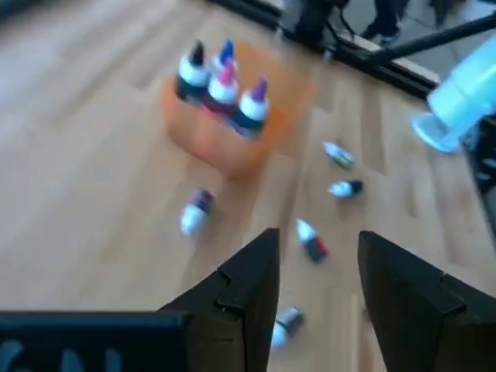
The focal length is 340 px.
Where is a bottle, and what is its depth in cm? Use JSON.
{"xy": [192, 71], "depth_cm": 33.6}
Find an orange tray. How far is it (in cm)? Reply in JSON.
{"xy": [202, 133], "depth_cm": 36.5}
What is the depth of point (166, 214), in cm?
33.0
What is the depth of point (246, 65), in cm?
54.9
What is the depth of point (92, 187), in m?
0.318
